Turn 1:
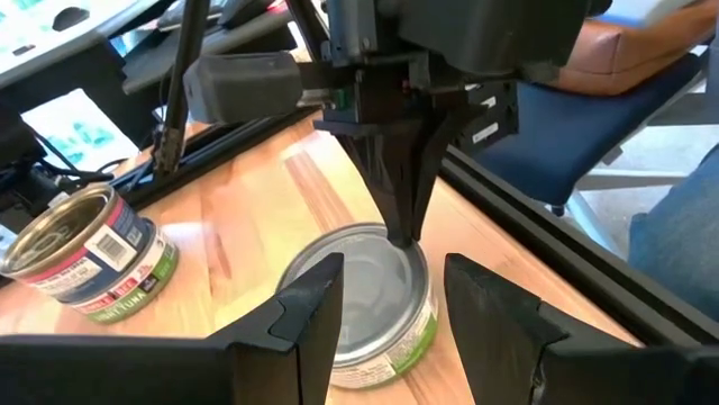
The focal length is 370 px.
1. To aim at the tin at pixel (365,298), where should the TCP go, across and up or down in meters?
Left: 0.009 m; down: 0.056 m
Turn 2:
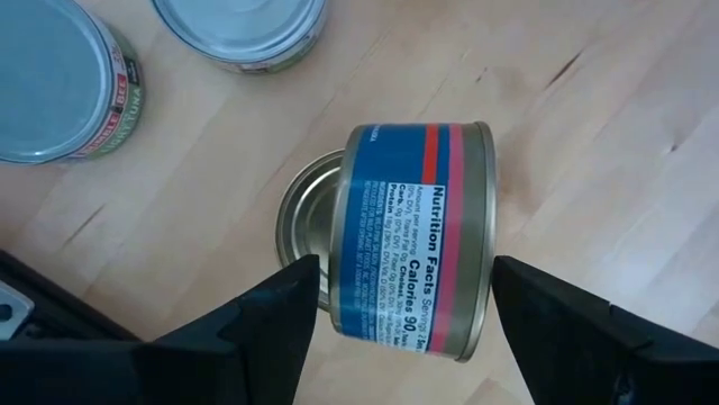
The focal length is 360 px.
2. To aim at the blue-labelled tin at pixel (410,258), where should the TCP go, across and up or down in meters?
Right: 0.003 m; up: 0.009 m
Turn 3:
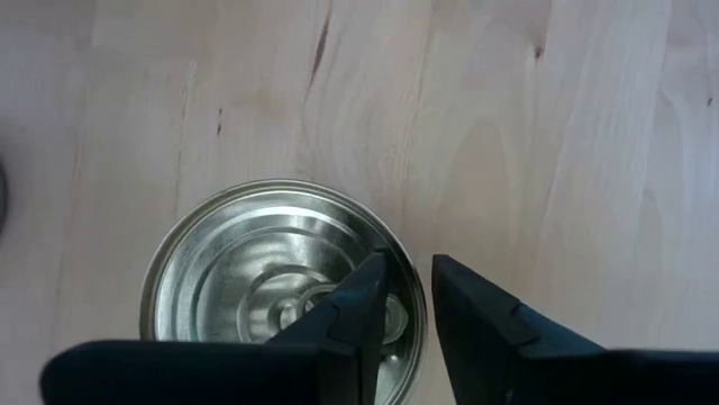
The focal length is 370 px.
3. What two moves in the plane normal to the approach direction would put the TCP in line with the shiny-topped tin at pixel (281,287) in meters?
Left: 0.034 m; down: 0.003 m
